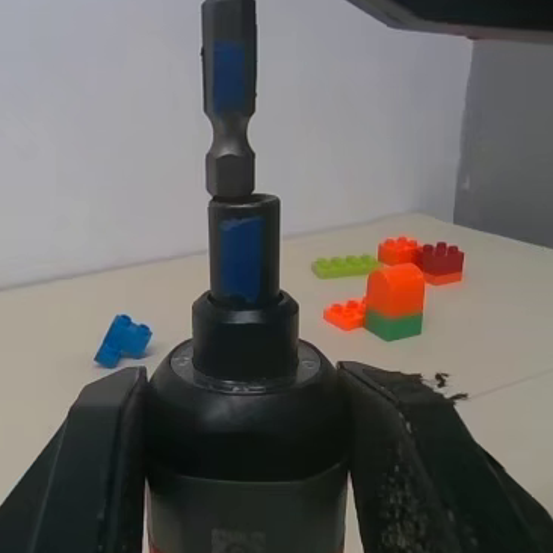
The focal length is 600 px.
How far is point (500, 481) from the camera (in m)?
0.065
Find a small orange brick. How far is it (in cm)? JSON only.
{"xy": [346, 316], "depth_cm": 48.0}
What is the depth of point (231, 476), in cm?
8.3
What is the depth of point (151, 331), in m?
0.496
